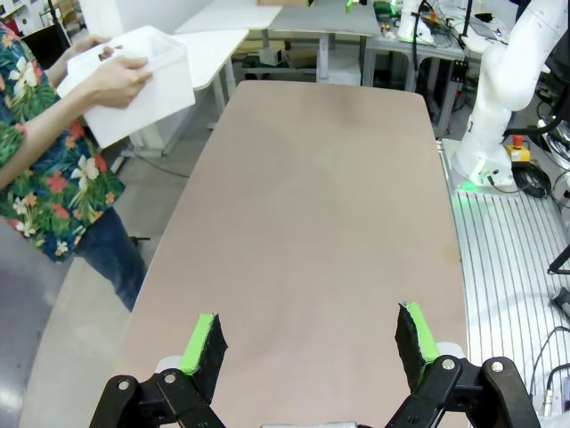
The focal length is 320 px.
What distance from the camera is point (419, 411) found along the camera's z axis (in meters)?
0.07

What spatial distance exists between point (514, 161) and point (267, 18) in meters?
1.63

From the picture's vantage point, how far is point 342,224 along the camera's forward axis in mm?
639

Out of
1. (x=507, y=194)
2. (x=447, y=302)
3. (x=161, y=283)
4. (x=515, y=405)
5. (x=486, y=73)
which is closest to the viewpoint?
(x=515, y=405)

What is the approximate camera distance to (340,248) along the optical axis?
1.984 ft

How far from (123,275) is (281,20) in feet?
5.50

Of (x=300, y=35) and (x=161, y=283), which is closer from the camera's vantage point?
(x=161, y=283)

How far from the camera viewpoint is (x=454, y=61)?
1648 mm

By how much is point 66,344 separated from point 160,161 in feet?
4.58

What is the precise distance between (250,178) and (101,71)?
1.306 feet

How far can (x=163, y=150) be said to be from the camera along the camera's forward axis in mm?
2237

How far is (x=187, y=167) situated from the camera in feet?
7.00

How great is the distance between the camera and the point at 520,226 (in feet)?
2.54

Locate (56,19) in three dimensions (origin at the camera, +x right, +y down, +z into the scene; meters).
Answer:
(-1.499, -1.308, 1.417)

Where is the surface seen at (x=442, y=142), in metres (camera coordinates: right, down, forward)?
(0.530, -0.262, 0.988)

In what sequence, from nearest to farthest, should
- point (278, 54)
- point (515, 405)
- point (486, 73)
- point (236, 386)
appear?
1. point (515, 405)
2. point (236, 386)
3. point (486, 73)
4. point (278, 54)

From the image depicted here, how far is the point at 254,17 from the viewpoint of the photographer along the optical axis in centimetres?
178.9

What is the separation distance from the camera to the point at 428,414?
6.7 cm

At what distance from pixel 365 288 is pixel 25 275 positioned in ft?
7.28

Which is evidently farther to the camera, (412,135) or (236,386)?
(412,135)

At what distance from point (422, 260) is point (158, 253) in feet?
1.71

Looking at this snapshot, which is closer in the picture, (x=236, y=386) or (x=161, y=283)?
(x=236, y=386)

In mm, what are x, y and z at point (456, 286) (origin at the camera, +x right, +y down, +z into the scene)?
(319, 125, 538)
